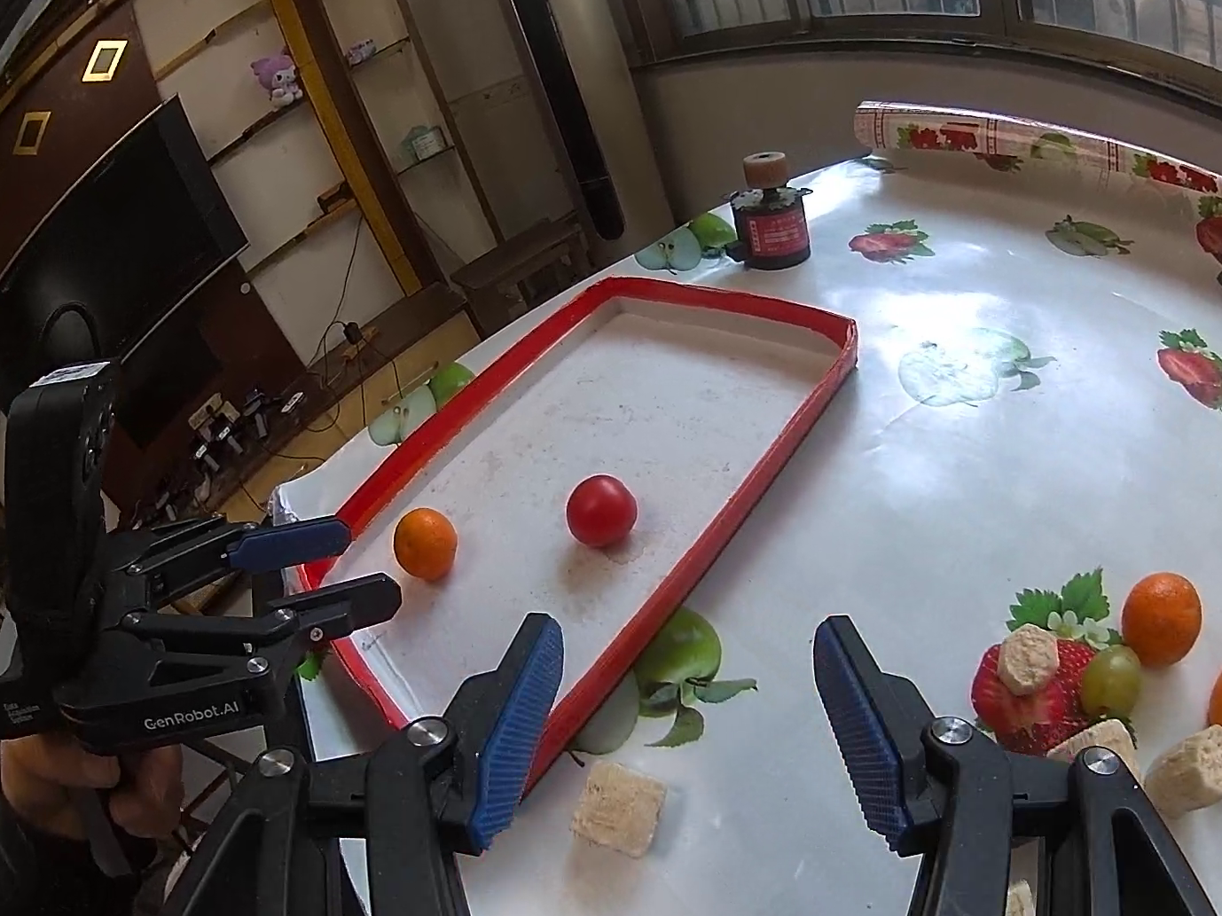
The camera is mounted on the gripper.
Is the green fruit @ column 1111, row 685 positioned on the right or on the left of the red tomato @ column 599, row 508, as seen in the image? Return JSON. -> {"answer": "right"}
Seen from the wrist camera, is moving the green fruit @ column 1111, row 685 toward the small beige chunk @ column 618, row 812 a move to the right or to the left? Return JSON. -> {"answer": "left"}
compared to the small beige chunk, is the red tomato @ column 599, row 508 farther from or closer to the camera? Return JSON. -> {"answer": "farther"}
Which direction on screen, down or up, brings the green fruit @ column 1111, row 685 to the red tomato @ column 599, row 508? Return JSON. -> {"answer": "up"}
